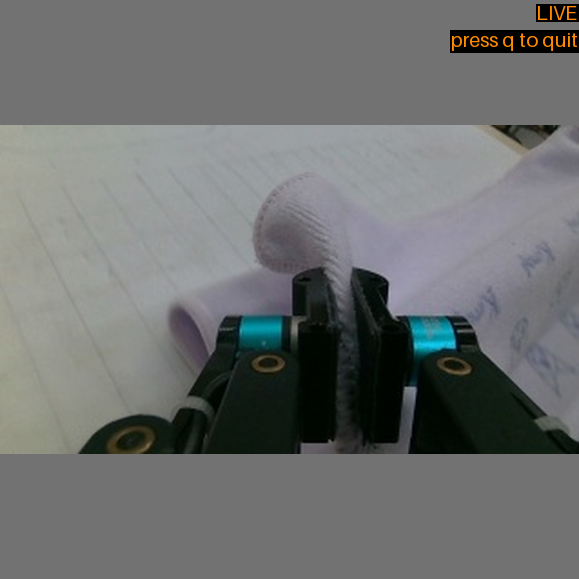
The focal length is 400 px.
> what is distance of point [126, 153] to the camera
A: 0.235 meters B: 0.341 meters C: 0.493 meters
A
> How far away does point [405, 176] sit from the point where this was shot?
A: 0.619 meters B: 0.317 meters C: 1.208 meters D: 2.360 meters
B
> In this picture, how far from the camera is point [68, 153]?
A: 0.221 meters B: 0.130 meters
A
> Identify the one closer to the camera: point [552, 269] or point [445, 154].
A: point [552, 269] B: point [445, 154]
A
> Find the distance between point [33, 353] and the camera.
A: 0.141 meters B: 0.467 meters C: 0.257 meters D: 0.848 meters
A
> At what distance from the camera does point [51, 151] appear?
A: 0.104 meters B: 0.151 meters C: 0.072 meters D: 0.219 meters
D
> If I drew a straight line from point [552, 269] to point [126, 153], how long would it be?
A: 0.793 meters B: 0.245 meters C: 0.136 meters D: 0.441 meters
B
